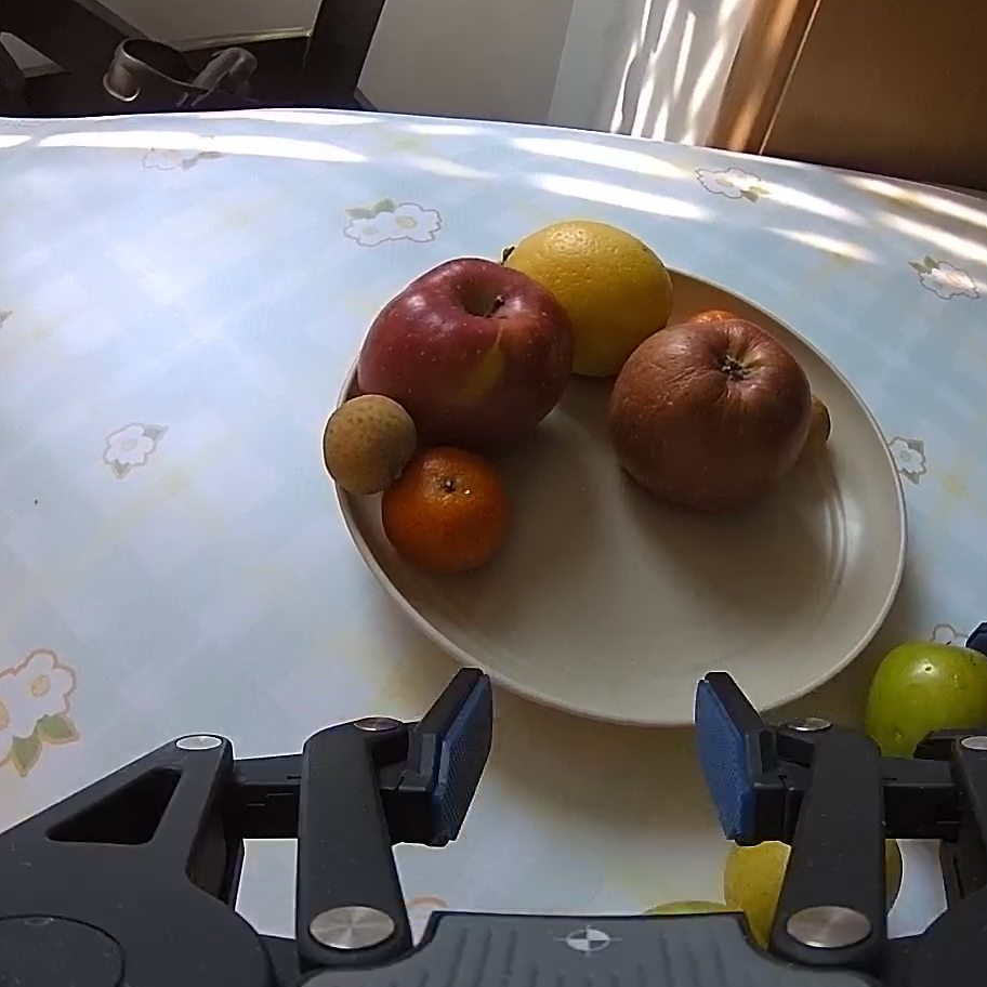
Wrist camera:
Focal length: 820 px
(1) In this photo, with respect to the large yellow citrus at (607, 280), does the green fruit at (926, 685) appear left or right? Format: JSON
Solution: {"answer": "right"}
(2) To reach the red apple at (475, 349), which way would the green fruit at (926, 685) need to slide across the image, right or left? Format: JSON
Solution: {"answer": "left"}
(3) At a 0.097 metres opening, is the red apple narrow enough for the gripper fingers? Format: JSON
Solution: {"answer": true}
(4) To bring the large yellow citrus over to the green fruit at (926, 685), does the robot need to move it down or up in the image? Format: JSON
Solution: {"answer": "down"}
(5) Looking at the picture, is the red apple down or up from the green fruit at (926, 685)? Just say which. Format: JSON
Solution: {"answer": "up"}
